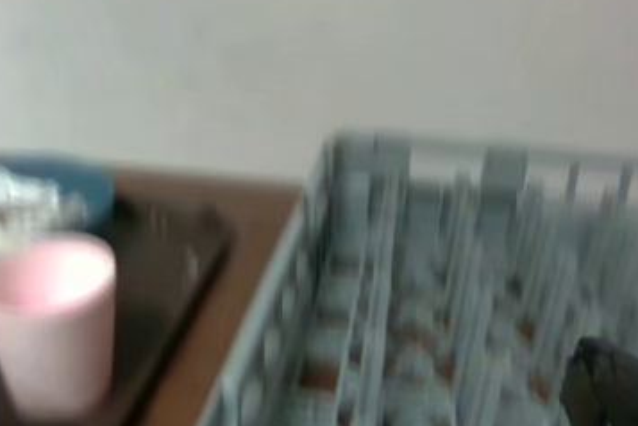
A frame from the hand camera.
Direction check: does moving the pink cup @ (45, 321) to the rack @ (508, 328) mean going left or right in the image?
=> right
Is 50 cm forward too short, in the sense that the gripper's fingertips would stop short of the rack @ (508, 328)? Answer yes or no.
=> no
